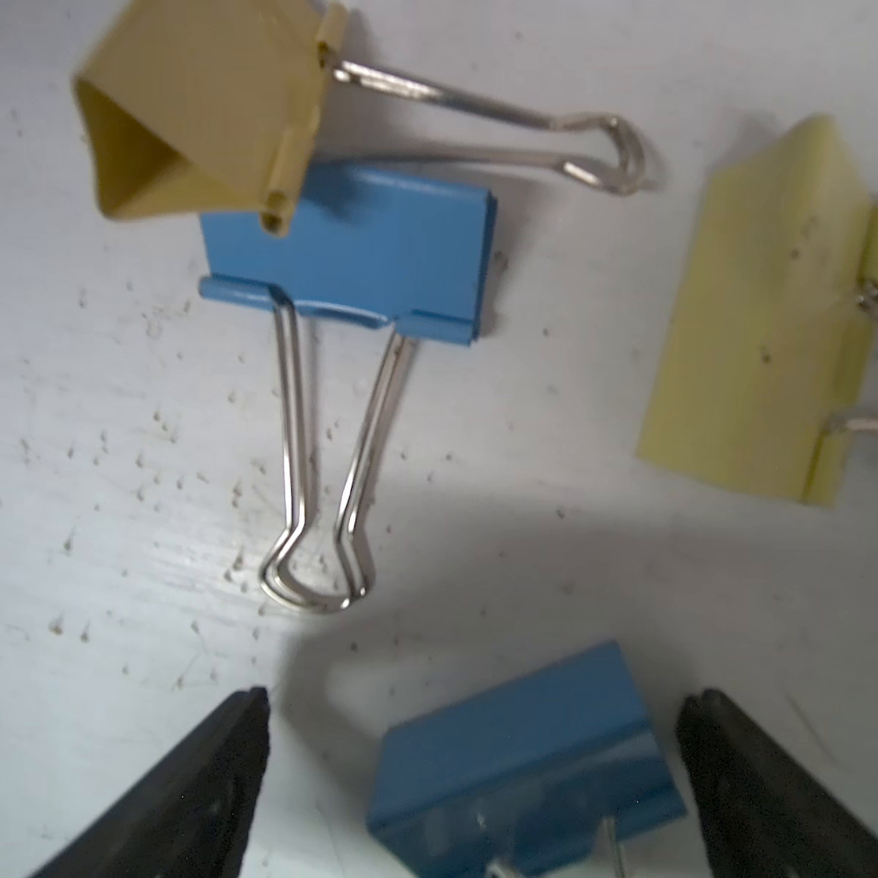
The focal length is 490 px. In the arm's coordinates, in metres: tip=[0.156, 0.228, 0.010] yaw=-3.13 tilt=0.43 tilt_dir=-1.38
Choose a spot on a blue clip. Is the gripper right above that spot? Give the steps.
Blue clip: at (383, 251)
Going straight down, the gripper lands at: (473, 715)
Gap right in the picture ~ -0.015 m
Gap up in the picture ~ 0.080 m
Picture right, in the arm's axes = (cos(yaw), sin(yaw)) = (cos(-3.13), sin(-3.13)) = (-1.000, -0.012)
Picture up, in the arm's axes = (-sin(yaw), cos(yaw)) = (0.012, -1.000)
Move = gap right * picture right + gap up * picture up = -0.015 * (-1.000, -0.012) + 0.080 * (0.012, -1.000) = (0.016, -0.080) m
Target = tip + move = (0.156, 0.228) + (0.016, -0.080) = (0.172, 0.148) m
Length of the move = sqrt(0.016**2 + (-0.080)**2) = 0.082 m
Lined up (within 0.02 m)? 0.082 >= 0.02, so no
